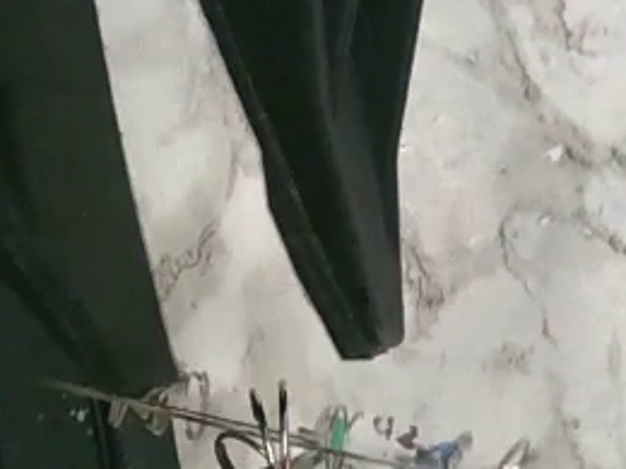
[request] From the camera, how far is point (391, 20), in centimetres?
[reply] Close to 14.1 cm.
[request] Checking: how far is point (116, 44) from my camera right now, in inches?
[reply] I'd estimate 16.1 in.
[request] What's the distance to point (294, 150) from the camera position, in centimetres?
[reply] 11.4 cm from the camera.
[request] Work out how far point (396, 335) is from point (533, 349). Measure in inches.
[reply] Roughly 10.2 in in a straight line.
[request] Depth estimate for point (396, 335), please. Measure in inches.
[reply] About 5.4 in.
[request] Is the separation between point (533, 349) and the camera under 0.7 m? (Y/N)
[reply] Y
